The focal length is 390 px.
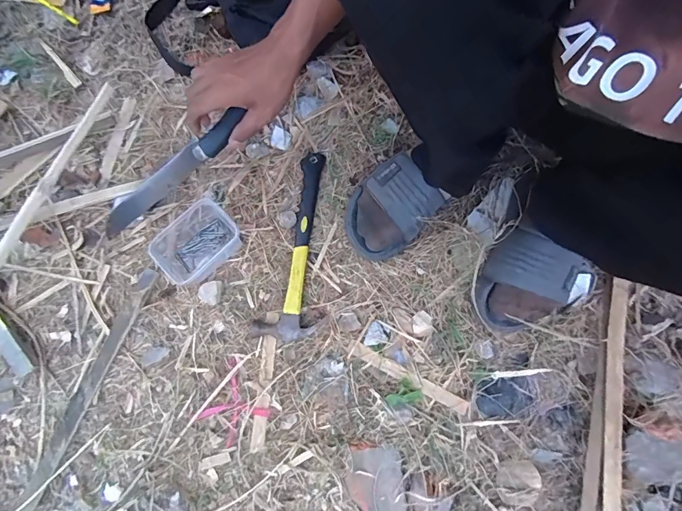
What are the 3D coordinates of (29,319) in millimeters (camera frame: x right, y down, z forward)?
(-418, 85, 518)

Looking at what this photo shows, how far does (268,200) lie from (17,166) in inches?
13.91

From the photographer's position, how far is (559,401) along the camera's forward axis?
20.39 inches

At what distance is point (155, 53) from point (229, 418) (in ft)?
1.80

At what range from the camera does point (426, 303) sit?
0.52 m

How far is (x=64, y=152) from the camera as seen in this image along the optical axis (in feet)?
1.57

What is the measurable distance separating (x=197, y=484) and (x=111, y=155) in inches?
18.52

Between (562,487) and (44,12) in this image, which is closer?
(562,487)

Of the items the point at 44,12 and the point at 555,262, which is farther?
the point at 44,12

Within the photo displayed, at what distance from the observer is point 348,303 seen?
0.52 m

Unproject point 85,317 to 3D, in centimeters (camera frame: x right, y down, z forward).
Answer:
(-34.3, 8.3, 51.8)

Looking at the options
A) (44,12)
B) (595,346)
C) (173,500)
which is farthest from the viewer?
(44,12)

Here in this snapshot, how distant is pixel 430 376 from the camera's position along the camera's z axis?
51.0 cm

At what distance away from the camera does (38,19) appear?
23.45 inches

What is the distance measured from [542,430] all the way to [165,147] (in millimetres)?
661

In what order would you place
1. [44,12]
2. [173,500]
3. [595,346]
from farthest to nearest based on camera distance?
[44,12], [595,346], [173,500]

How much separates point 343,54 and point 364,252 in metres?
0.32

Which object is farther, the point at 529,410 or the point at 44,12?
the point at 44,12

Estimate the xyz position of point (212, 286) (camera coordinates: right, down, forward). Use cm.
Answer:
(-17.0, 4.1, 51.3)

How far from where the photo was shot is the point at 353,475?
47.6cm

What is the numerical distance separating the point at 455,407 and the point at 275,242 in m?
0.33

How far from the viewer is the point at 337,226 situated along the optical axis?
55.2 cm

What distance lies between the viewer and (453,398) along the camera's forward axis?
501 millimetres
